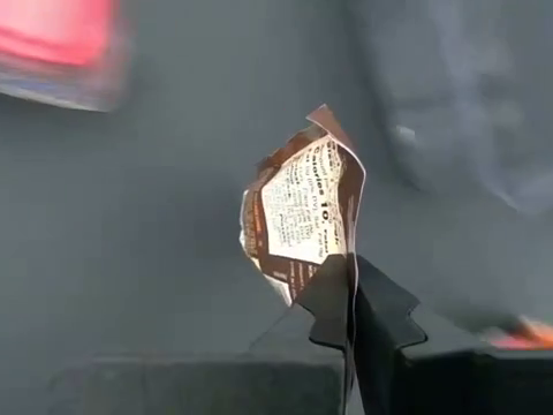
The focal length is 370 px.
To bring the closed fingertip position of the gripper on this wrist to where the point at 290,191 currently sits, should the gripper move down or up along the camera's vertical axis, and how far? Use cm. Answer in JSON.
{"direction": "up", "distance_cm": 2.5}

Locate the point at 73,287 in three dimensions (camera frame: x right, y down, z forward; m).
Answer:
(-0.111, 0.044, 0.213)

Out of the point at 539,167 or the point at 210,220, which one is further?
the point at 539,167

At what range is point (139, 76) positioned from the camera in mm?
222

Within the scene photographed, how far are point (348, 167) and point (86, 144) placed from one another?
0.547 ft

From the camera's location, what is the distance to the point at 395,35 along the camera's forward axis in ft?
0.810

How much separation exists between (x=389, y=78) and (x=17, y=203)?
9.15 inches

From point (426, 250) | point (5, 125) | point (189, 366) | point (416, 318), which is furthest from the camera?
point (426, 250)

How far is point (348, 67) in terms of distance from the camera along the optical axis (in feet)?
0.856

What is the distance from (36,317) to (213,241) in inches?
3.97

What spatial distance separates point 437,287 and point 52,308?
0.261m

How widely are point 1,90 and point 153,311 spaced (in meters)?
0.139

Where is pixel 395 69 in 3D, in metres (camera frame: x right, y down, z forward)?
(0.081, -0.093, 0.247)

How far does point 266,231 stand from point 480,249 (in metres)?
0.248

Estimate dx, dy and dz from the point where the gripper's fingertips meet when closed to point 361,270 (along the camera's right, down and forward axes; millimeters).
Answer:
(2, -5, -17)

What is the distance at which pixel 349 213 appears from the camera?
107 mm

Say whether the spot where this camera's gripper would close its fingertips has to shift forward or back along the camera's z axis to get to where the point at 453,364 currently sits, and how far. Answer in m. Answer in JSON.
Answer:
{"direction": "back", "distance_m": 0.070}

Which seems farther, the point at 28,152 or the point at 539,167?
the point at 539,167

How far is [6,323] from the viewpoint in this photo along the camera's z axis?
204 millimetres

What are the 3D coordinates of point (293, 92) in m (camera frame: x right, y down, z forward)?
(0.012, -0.076, 0.250)

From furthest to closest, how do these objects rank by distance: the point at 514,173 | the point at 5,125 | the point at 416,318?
the point at 514,173
the point at 5,125
the point at 416,318

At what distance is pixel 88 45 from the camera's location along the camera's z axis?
0.505ft

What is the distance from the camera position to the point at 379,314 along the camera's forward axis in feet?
0.223

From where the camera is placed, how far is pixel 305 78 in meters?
0.252

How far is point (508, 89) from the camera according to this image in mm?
299

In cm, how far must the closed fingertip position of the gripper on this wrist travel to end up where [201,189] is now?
14.4

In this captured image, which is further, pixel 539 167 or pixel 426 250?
pixel 539 167
